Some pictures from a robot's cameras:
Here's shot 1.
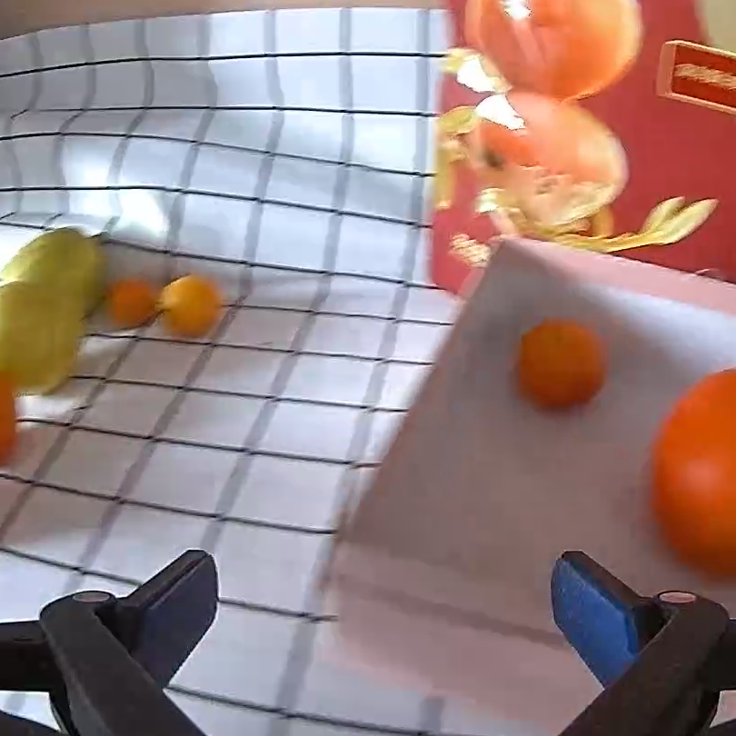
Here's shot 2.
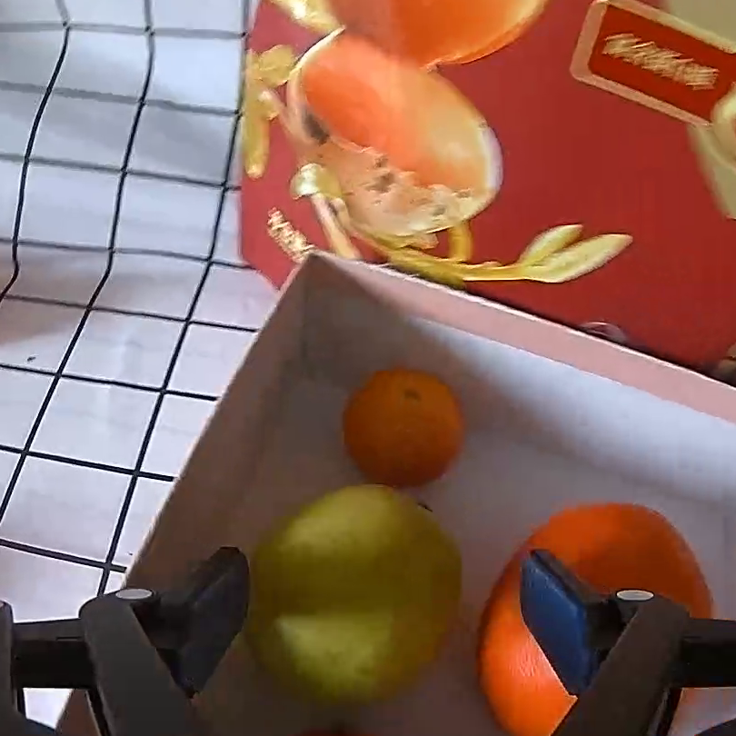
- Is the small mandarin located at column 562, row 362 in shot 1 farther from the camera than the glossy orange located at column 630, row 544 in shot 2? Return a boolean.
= True
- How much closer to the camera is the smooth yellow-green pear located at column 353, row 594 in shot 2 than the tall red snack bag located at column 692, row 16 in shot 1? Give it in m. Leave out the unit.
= 0.068
